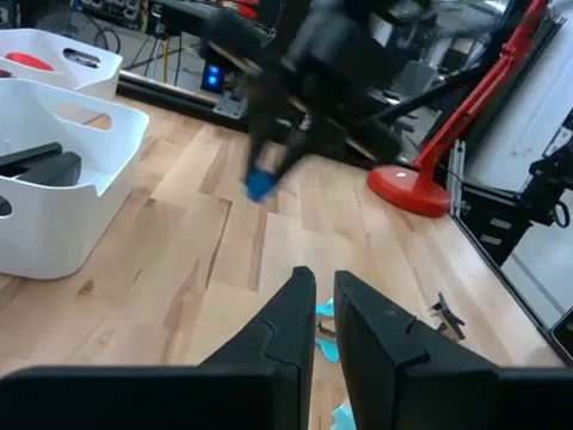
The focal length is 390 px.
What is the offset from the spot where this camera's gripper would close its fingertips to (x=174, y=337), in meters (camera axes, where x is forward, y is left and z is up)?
(0.160, 0.089, -0.065)

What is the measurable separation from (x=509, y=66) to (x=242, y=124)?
0.44 m

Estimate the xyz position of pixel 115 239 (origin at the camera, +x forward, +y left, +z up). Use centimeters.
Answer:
(33.7, 15.0, -2.1)

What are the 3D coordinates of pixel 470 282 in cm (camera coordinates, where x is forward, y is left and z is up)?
(46.6, -22.4, -8.2)

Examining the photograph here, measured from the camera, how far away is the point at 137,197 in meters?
0.40

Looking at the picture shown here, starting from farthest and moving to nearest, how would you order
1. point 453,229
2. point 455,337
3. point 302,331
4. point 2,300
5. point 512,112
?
point 512,112
point 453,229
point 455,337
point 2,300
point 302,331

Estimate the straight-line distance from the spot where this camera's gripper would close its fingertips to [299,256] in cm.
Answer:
29.3

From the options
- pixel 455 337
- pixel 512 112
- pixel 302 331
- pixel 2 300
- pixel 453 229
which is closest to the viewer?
pixel 302 331

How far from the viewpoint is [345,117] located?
307 mm

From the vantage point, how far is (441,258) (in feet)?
1.62

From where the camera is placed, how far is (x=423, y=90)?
0.67 m

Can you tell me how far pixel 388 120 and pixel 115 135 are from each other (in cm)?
47.5

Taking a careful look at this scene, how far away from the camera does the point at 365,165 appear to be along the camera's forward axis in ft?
2.34

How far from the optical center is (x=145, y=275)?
1.023 feet

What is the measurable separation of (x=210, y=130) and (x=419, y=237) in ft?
1.20

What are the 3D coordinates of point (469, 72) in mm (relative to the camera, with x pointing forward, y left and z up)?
(636, -304, 237)

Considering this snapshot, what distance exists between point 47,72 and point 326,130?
0.34m

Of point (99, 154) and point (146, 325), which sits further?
point (99, 154)

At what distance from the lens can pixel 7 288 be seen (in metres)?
0.26

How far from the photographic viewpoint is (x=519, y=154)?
3.12 metres

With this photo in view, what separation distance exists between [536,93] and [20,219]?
11.737 ft

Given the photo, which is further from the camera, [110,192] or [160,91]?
[160,91]

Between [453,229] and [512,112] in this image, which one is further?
[512,112]

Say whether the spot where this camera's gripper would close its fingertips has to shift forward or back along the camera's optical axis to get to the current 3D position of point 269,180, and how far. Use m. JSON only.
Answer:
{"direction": "forward", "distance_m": 0.203}

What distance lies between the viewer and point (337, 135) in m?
0.31

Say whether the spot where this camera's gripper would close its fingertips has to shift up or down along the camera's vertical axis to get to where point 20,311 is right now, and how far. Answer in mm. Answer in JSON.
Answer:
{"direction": "down", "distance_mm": 43}

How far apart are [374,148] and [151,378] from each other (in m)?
0.32
